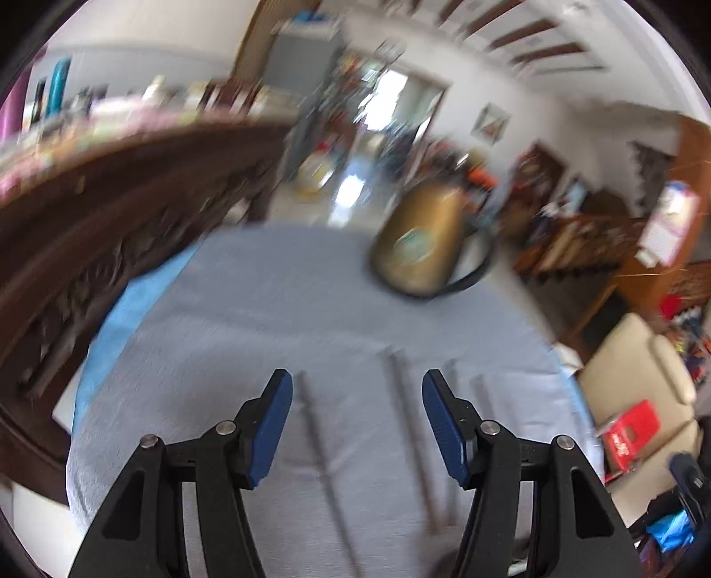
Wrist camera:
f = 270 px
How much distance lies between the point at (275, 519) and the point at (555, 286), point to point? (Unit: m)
3.45 m
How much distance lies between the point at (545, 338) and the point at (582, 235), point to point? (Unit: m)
1.58 m
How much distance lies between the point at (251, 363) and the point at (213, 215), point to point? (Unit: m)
0.36 m
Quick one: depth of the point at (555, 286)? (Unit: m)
2.59 m
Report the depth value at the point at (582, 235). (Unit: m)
2.36 m
